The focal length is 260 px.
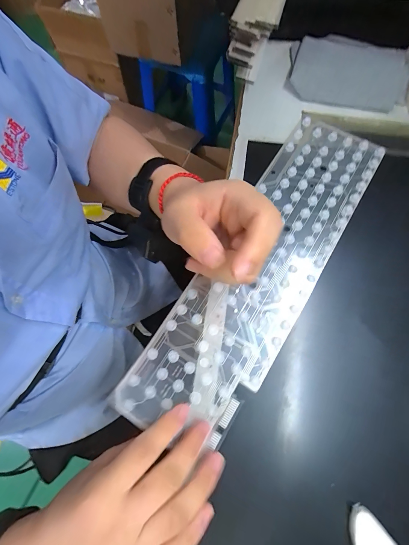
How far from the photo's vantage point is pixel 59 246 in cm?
26.4

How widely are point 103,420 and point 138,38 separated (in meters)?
1.046

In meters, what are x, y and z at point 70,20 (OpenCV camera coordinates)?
(-0.542, -1.024, 1.057)

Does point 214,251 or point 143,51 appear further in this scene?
point 143,51

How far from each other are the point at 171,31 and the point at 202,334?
0.916 m

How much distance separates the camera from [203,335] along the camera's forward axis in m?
0.258

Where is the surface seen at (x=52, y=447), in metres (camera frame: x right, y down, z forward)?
(-0.235, 0.269, 0.401)

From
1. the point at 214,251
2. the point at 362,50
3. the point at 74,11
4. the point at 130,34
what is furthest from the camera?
the point at 74,11

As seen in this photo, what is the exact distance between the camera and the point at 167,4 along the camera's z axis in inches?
27.62

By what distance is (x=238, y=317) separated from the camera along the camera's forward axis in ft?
0.865

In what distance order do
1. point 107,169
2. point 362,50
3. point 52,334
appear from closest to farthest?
point 52,334 < point 107,169 < point 362,50

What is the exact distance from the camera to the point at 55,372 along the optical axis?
31.9cm

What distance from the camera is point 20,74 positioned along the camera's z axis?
21.3 centimetres

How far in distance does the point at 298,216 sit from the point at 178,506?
0.282 metres

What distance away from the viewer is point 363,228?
35.3 cm

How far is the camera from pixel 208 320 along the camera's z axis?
26.3cm

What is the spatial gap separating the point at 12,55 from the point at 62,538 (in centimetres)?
36.4

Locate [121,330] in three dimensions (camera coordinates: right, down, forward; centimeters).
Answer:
(-12.2, 8.5, 38.1)

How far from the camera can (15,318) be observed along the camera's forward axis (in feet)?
0.745

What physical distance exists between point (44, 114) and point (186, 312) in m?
0.228

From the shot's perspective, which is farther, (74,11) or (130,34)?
(74,11)

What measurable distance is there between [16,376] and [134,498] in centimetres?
14.9
